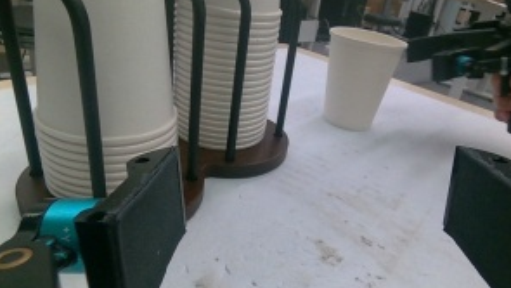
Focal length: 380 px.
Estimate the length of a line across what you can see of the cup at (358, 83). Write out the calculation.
True size ≈ 10.7 cm
Endpoints: (350, 128), (369, 29)
Size in pixels = √((369 - 350)² + (128 - 29)²) = 101 px
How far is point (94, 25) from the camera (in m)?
0.165
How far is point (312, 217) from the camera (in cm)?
25.3
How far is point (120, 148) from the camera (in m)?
0.192
